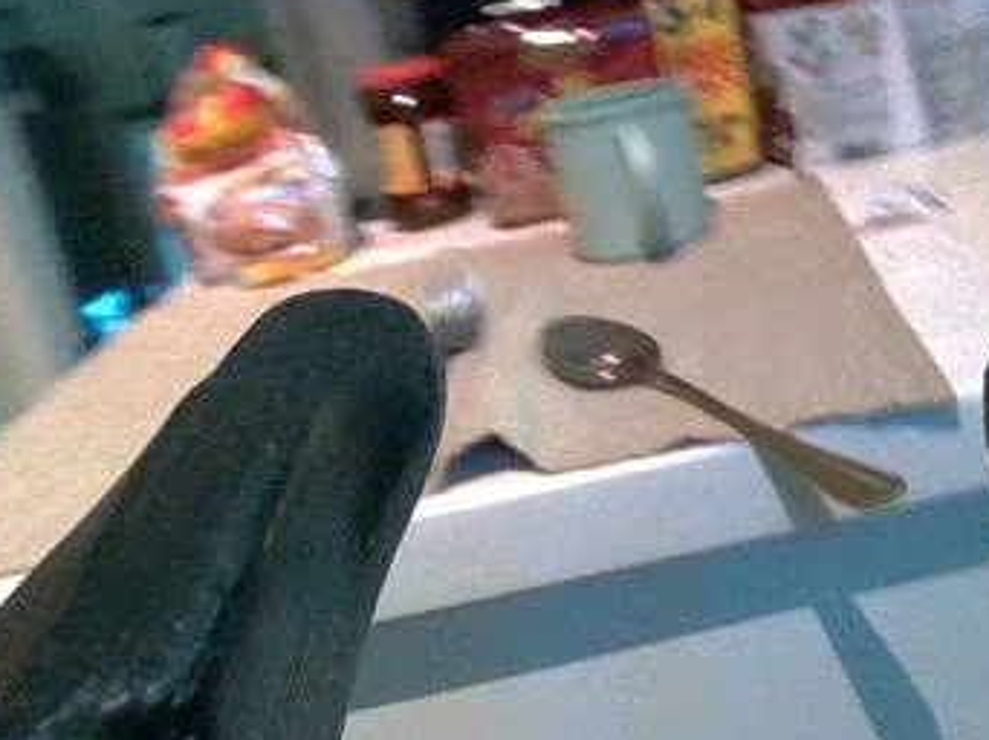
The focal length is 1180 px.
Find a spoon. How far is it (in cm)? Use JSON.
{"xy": [698, 400], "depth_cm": 40.9}
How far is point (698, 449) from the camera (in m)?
0.38
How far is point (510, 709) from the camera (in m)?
0.41
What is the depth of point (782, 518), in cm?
37.7
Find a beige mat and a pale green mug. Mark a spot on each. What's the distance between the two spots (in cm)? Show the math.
Beige mat: pixel (120, 385), depth: about 57.8 cm
Pale green mug: pixel (628, 163), depth: about 57.9 cm
Gap across the image: about 27.2 cm
Depth gap = 57.9 - 57.8 = 0.1 cm
Straight-line distance = sqrt(gap across the image^2 + depth gap^2) = sqrt(27.2^2 + 0.1^2) = 27.2 cm
